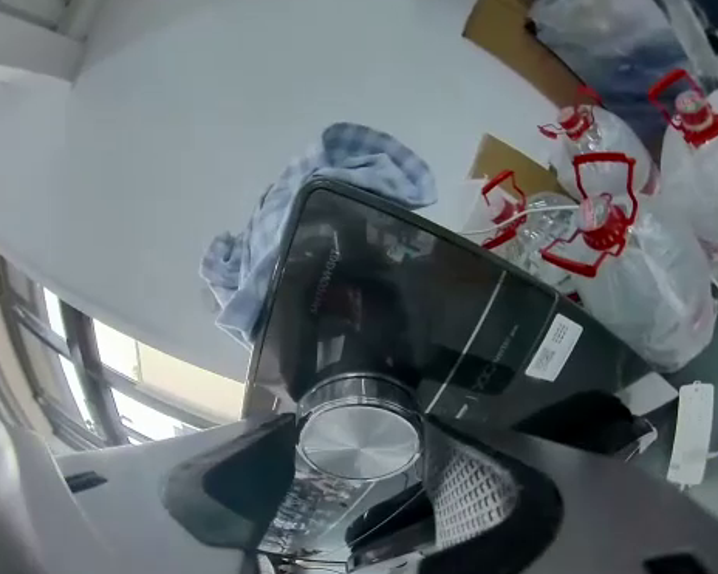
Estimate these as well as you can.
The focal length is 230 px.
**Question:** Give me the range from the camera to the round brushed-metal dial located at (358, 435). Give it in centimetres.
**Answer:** 9.7 cm

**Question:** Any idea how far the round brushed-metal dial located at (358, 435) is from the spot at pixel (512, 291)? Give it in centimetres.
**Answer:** 10.3 cm

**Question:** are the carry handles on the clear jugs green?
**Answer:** No, they're red.

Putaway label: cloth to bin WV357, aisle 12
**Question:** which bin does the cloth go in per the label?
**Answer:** The cloth goes in bin WV357.

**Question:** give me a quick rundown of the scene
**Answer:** The gripper's two fingers are at a round knob on a dark, glossy appliance with a cloth lying over its edge. Several big jugs and some cardboard sit to the right. There's a pale wall behind and windows at the lower left.

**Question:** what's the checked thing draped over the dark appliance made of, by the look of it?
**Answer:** Woven fabric

